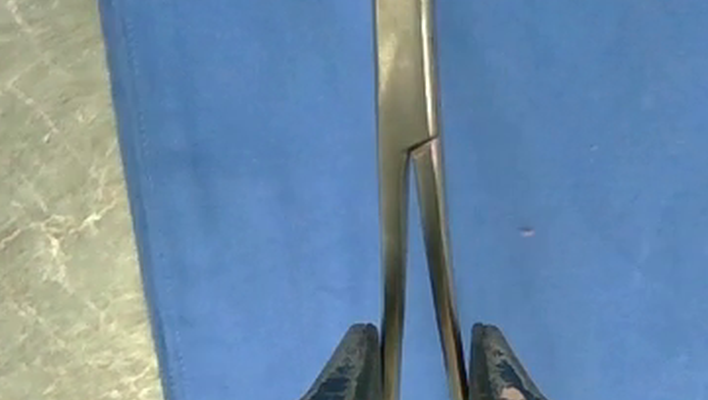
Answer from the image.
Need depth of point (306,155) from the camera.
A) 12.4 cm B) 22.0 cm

B

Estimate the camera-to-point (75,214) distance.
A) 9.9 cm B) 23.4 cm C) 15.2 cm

B

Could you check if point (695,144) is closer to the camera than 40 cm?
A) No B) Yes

B

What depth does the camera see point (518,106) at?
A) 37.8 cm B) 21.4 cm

B

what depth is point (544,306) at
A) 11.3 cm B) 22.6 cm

B

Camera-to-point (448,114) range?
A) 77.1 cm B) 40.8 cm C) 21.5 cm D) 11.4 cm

C

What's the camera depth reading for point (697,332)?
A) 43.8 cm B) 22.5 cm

B

